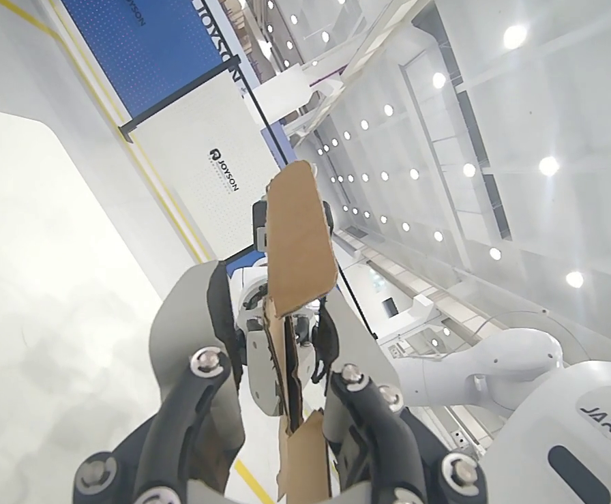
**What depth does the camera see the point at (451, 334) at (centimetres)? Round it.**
656

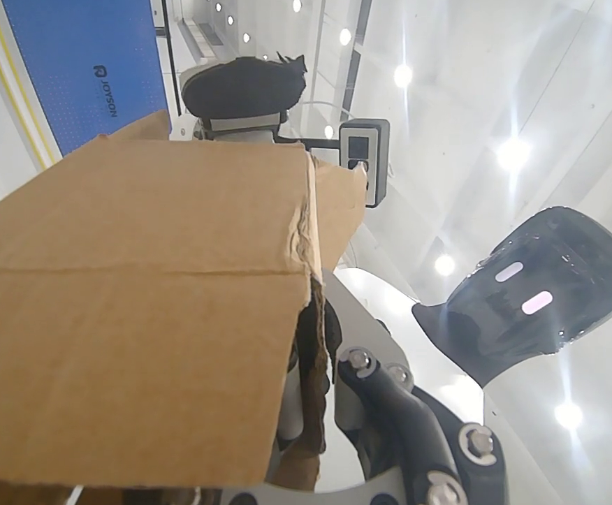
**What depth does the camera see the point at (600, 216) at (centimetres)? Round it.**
285

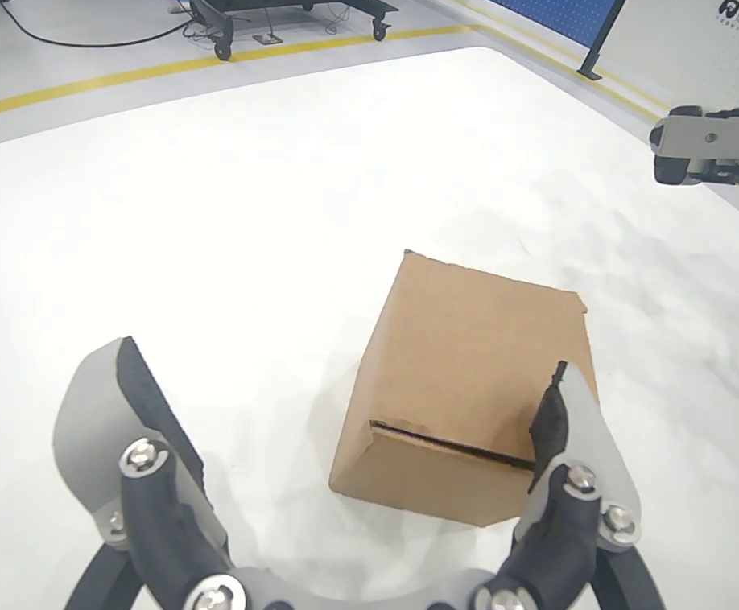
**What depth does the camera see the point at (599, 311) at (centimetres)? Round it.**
29

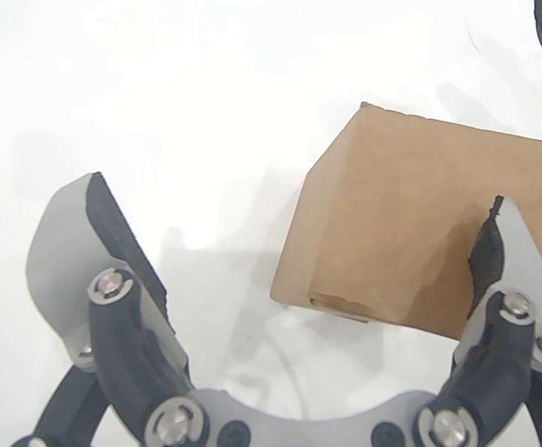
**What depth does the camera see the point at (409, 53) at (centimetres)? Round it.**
24

